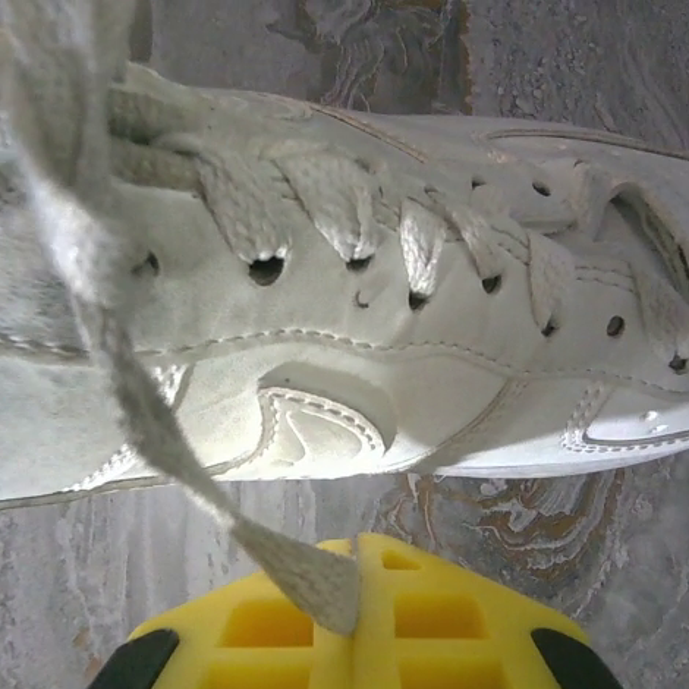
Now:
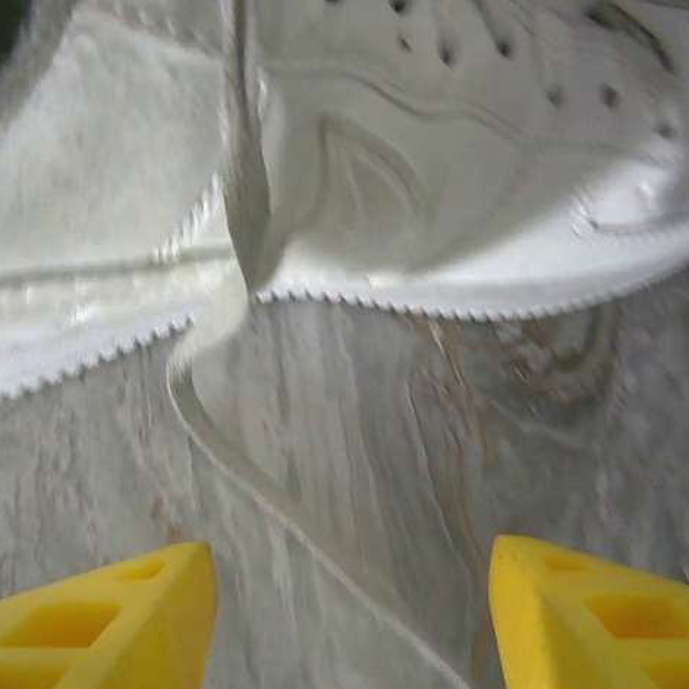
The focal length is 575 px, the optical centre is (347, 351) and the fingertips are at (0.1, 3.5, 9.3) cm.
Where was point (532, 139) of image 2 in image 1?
[518, 370]
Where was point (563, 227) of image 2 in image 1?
[552, 443]
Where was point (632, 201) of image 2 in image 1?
[634, 423]
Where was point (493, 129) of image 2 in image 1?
[470, 363]
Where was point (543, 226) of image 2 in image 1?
[528, 442]
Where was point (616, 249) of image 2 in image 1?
[614, 454]
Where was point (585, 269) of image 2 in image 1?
[577, 462]
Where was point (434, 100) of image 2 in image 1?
[397, 345]
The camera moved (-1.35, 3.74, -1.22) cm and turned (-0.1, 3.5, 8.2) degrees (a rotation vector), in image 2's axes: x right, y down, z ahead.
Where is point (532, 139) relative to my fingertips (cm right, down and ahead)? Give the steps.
Same point in image 1: (518, 370)
Lens distortion: small
Without the rotation = (518, 370) rotated by (0.1, -3.5, -8.2) degrees = (481, 347)
Disparity in y = 347 - 139 = 208 px
Pixels from centre = 347 - 351 = -4 px
Depth = (focal length * move down - pixels from centre * move ahead) / disparity = (575 * 3.74 - (-4) * (-1.22)) / 208 = (2150.5 - 4.88) / 208 = 2145.62 / 208 = 10.3 cm
Right of the camera = (x - centre x) * depth / focal length = (532 - 347) * 10.3 / 575 = 3.3 cm
Down from the camera = (y - centre y) * depth / focal length = (139 - 351) * 10.3 / 575 = -3.8 cm
Offset = (right, down, depth) - fingertips = (3.3, -3.8, 10.3) - (0.1, 3.5, 9.3) = (3.2, -7.3, 1.0) cm
Between the fingers? no
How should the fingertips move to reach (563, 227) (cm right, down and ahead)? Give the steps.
Same point in image 1: (552, 443)
Lens distortion: small
Without the rotation = (552, 443) rotated by (0.1, -3.5, -8.2) degrees = (524, 413)
Disparity in y = 413 - 227 = 186 px
Pixels from centre = 413 - 351 = 62 px
Depth = (focal length * move down - pixels from centre * move ahead) / disparity = (575 * 3.74 - 62 * (-1.22)) / 186 = (2150.5 - (-75.64)) / 186 = 2226.14 / 186 = 12.0 cm
Right of the camera = (x - centre x) * depth / focal length = (563 - 347) * 12.0 / 575 = 4.5 cm
Down from the camera = (y - centre y) * depth / focal length = (227 - 351) * 12.0 / 575 = -2.6 cm
Offset = (right, down, depth) - fingertips = (4.5, -2.6, 12.0) - (0.1, 3.5, 9.3) = (4.4, -6.1, 2.7) cm
Between the fingers? no
